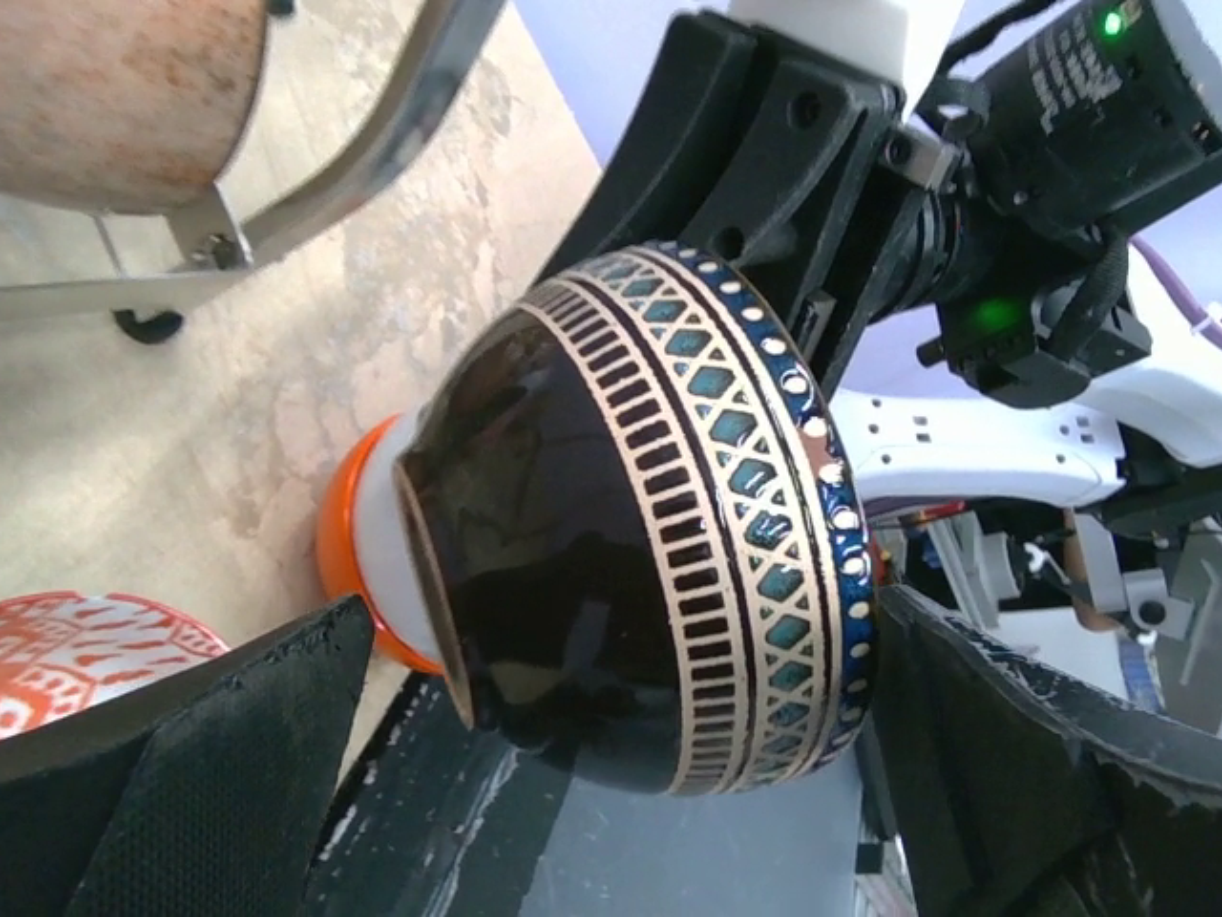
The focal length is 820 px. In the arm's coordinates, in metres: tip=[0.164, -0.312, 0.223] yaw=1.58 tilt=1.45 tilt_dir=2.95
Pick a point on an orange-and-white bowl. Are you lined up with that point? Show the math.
Orange-and-white bowl: pixel (25, 660)
Going straight down, the gripper lands at: (628, 604)
Error right in the picture ≈ -0.021 m
Error up in the picture ≈ 0.014 m (measured in the arm's xy plane; from this camera angle, the point appears below the landing spot)
Picture right, in the arm's axes = (cos(yaw), sin(yaw)) = (cos(1.58), sin(1.58)) = (-0.009, 1.000)
Picture up, in the arm's axes = (-sin(yaw), cos(yaw)) = (-1.000, -0.009)
Move = error right * picture right + error up * picture up = -0.021 * (-0.009, 1.000) + 0.014 * (-1.000, -0.009) = (-0.014, -0.021) m
New position = tip + move = (0.164, -0.312) + (-0.014, -0.021) = (0.150, -0.333) m
Length of the move = sqrt((-0.014)^2 + (-0.021)^2) = 0.025 m
Lined up (within 0.02 m)? 0.025 >= 0.02, so no
